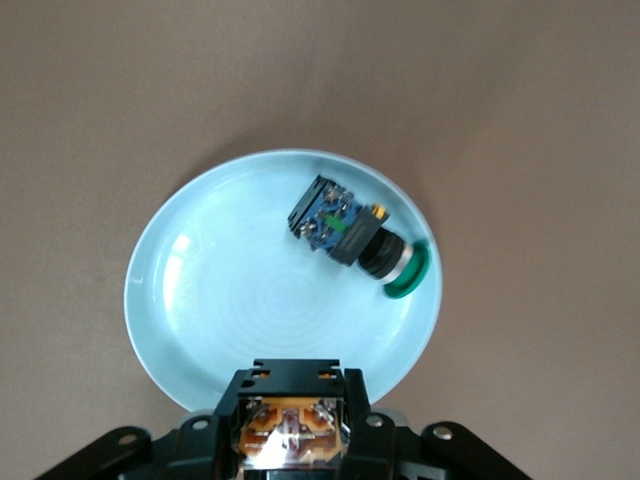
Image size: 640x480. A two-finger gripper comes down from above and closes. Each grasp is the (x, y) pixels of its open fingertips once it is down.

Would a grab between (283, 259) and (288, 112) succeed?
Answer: Yes

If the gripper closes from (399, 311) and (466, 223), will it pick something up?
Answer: No

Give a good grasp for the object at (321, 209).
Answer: [[333, 274], [340, 129]]

